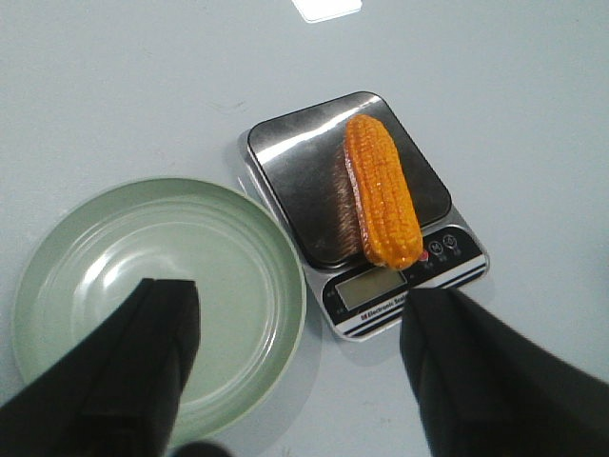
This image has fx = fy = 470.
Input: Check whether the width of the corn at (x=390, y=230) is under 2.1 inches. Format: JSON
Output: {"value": true}
